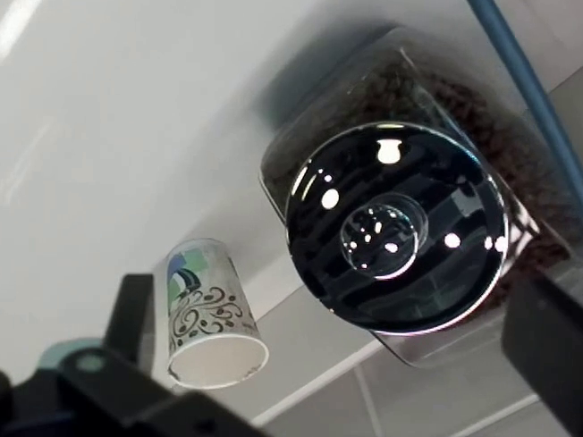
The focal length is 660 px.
Operator: Is the surface at x=20, y=254 less than 300 mm out from the lens? Format: JSON
Robot: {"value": false}
Operator: Quick one: depth of the surface at x=568, y=392, in mm? A rough figure will do. Format: JSON
Robot: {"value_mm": 141}
Operator: Compute the depth of the surface at x=332, y=96 in camera coordinates. (Unit: mm) A rough figure will do. Format: JSON
Robot: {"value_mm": 429}
Operator: Roughly how far is the surface at x=188, y=137 from the surface at x=565, y=4 in the actual scene, in mm? A rough figure will do. Format: JSON
Robot: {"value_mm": 286}
Operator: From where this photo was taken, how far away is the surface at x=565, y=4, in mm? A rough figure will do. Format: JSON
Robot: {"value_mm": 501}
Operator: what depth is the surface at x=578, y=121 at
(Unit: mm) A rough figure will do. Format: JSON
Robot: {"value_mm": 542}
Operator: What distance is the surface at x=188, y=137 from the camera at, in mm? A rough figure will do. Format: JSON
Robot: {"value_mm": 500}
Operator: If I'm looking through this camera, how far away is the surface at x=363, y=49, in mm? A rough figure will do. Format: JSON
Robot: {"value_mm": 439}
